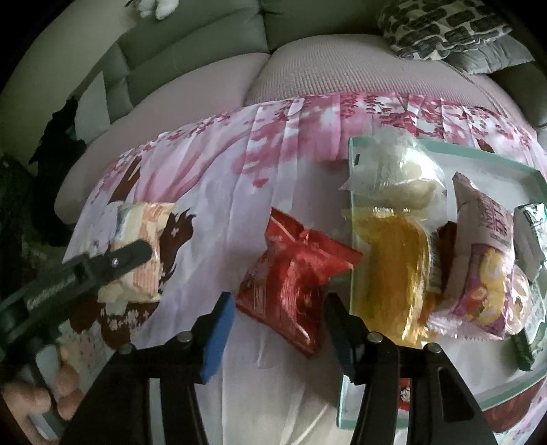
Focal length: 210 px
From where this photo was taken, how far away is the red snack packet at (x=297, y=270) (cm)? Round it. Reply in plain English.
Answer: The estimated depth of the red snack packet at (x=297, y=270) from the camera is 12 cm.
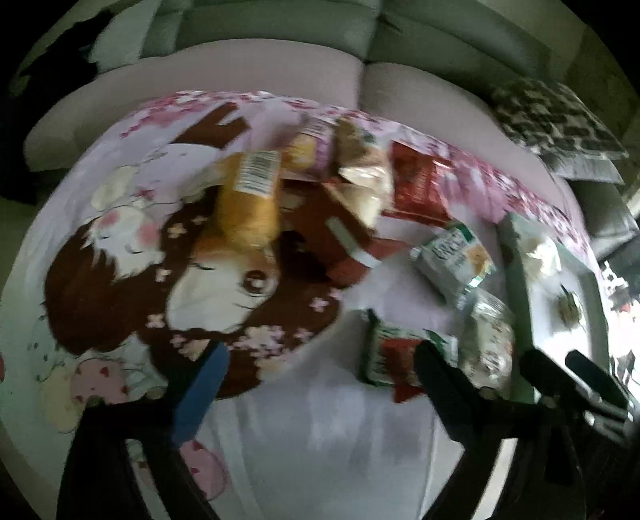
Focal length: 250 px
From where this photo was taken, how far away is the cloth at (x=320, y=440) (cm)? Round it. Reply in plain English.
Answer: The estimated depth of the cloth at (x=320, y=440) from the camera is 13 cm.
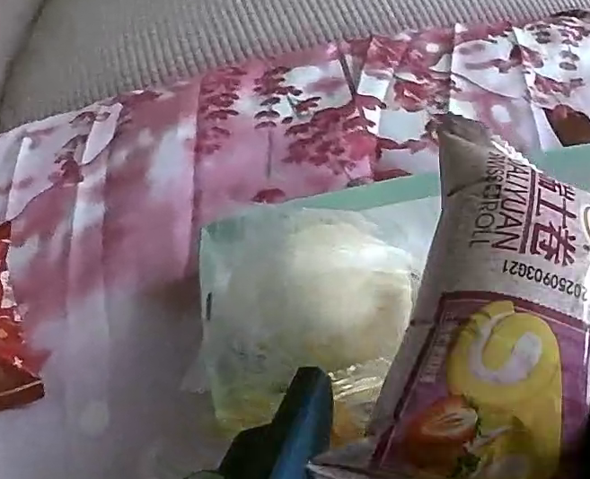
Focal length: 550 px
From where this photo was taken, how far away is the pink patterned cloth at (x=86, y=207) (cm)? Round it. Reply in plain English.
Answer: The estimated depth of the pink patterned cloth at (x=86, y=207) from the camera is 29 cm.
